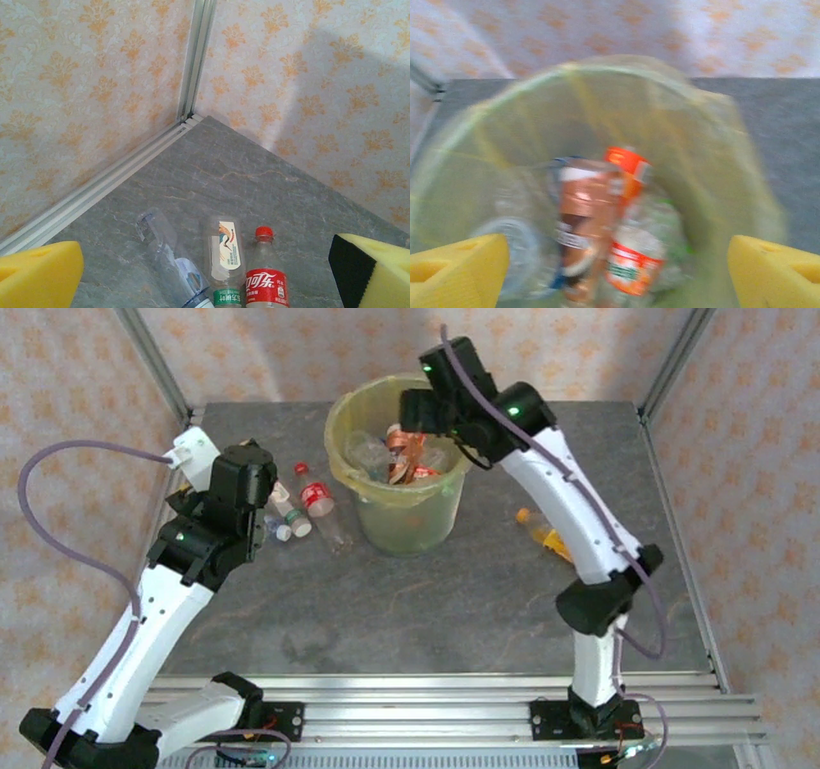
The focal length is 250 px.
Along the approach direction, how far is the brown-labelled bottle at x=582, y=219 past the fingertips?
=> 4.2 inches
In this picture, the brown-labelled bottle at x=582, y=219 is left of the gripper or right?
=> left
